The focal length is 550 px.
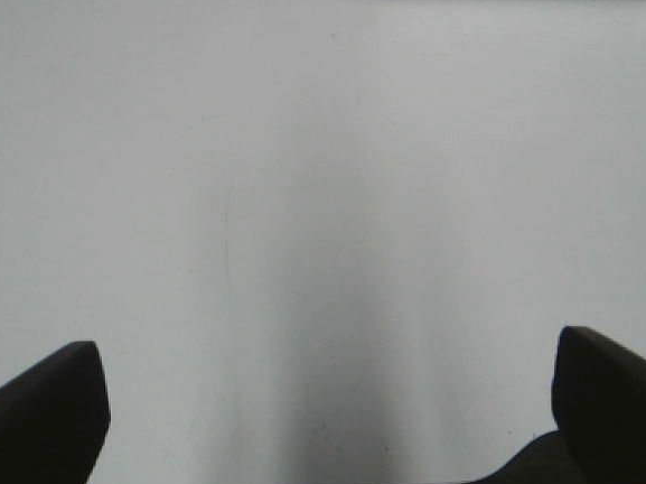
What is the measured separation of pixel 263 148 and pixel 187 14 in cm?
12.2

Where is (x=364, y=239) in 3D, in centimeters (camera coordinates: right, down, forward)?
(2.7, -0.2, 36.0)

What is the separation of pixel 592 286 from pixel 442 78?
0.576 ft

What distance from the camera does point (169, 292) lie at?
0.341 metres

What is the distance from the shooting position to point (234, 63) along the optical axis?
0.393 metres

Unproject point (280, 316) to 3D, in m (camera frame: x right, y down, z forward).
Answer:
(-0.026, 0.046, 0.341)

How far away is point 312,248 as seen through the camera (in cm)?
35.5

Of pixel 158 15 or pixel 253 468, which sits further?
pixel 158 15

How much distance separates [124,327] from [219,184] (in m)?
0.107

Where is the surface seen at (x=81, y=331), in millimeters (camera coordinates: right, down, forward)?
(-143, 52, 331)

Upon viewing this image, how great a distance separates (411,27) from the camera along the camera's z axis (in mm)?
412

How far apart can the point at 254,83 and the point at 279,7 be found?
68mm

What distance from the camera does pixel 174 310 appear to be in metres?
0.338

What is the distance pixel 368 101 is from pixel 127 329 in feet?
0.726

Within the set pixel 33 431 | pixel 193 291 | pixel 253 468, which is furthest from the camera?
pixel 193 291

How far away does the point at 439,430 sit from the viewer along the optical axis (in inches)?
12.81

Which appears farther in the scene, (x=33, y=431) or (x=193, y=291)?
(x=193, y=291)

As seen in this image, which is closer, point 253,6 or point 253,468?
point 253,468

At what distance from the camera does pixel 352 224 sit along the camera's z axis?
36.2 cm

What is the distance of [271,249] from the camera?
35.4 centimetres

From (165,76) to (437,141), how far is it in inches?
7.72

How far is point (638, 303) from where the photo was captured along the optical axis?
0.359 m

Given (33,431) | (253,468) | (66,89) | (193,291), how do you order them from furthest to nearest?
(66,89) > (193,291) > (253,468) > (33,431)
